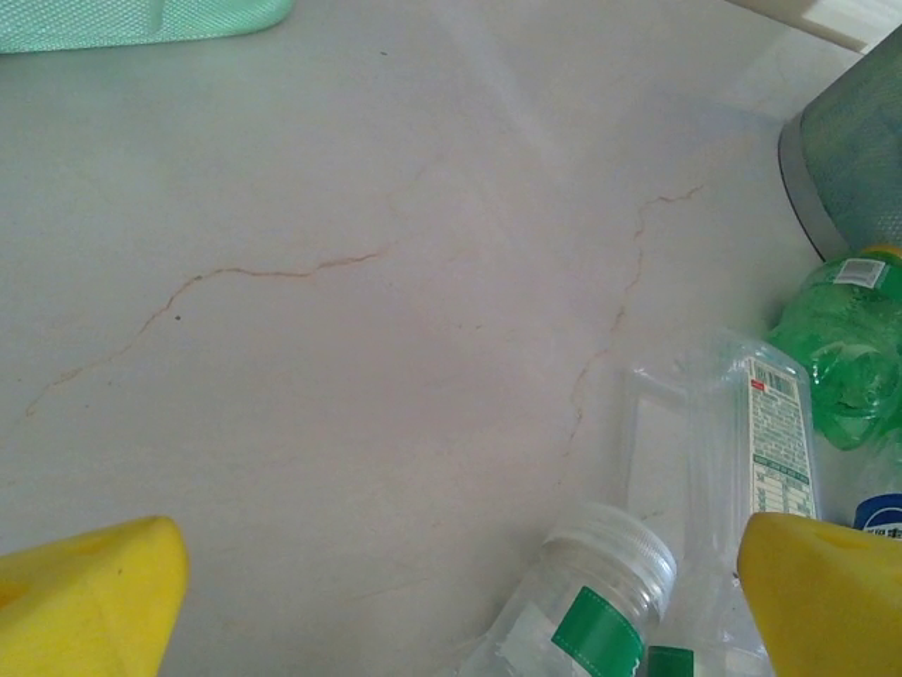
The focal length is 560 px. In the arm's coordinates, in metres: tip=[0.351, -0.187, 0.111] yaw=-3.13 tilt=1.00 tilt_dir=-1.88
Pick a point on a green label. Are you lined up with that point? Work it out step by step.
Green label: at (594, 635)
Where the gripper would land if lowered straight down: (326, 580)
Offset right in the image ≈ 0.061 m
Offset up in the image ≈ -0.015 m
Image right, in the arm's axes = (cos(yaw), sin(yaw)) = (cos(-3.13), sin(-3.13)) = (-1.000, -0.012)
Image up, in the arm's axes = (-sin(yaw), cos(yaw)) = (0.012, -1.000)
Move = offset right · image right + offset up · image up = 0.061 · (-1.000, -0.012) + (-0.015) · (0.012, -1.000) = (-0.061, 0.014) m
Goal = tip + move = (0.351, -0.187) + (-0.061, 0.014) = (0.290, -0.173) m
Distance to move = √((-0.061)² + 0.014²) = 0.063 m
Lined up (within 0.02 m)? 0.063 ≥ 0.02, so no
